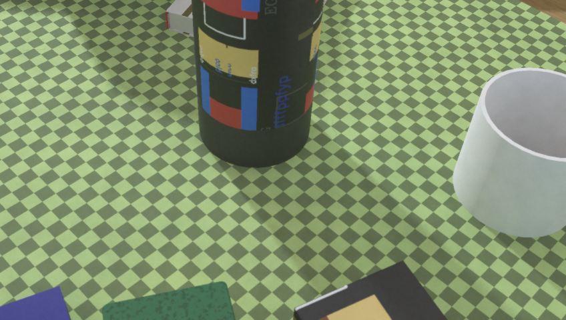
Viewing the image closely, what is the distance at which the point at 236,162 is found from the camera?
1.682ft

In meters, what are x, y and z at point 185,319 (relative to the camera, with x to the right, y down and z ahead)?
(-0.055, 0.090, 0.383)

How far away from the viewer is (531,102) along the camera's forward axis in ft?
1.655

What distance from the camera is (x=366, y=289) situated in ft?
1.201

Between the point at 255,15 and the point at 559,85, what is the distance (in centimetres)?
22.9

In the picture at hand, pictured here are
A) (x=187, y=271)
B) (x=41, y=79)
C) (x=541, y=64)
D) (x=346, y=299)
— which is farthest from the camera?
(x=541, y=64)

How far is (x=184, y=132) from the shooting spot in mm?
536

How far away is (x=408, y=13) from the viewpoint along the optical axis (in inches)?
26.00

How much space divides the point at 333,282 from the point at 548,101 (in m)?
0.210

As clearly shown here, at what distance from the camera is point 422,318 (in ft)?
1.167

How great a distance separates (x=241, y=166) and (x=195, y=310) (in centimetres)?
15.2

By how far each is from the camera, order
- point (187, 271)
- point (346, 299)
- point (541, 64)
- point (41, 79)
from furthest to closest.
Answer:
1. point (541, 64)
2. point (41, 79)
3. point (187, 271)
4. point (346, 299)

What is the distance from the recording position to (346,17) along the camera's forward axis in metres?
0.651

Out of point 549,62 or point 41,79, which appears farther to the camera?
point 549,62

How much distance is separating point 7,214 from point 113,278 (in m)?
0.096

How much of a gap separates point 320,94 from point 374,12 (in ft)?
0.441

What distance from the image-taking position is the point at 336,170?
517 mm

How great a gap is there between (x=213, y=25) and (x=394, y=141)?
0.613ft

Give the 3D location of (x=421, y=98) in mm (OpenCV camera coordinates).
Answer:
(117, -52, 577)

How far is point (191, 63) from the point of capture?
593 mm

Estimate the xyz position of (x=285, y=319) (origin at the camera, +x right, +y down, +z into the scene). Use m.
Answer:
(0.001, 0.100, 0.429)

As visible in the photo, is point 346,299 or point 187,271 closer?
point 346,299

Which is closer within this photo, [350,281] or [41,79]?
[350,281]
